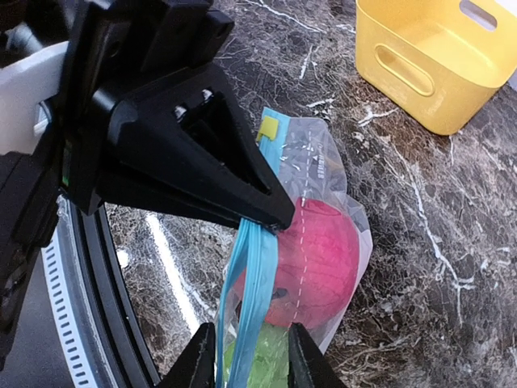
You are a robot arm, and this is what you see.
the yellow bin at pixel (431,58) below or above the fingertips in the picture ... above
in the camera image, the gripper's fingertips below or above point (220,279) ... below
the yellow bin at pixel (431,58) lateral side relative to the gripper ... right
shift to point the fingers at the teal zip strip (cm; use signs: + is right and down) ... [+0.1, -2.5]
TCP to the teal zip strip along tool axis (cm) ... 2.8
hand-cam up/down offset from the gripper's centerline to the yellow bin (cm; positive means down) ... -11.8
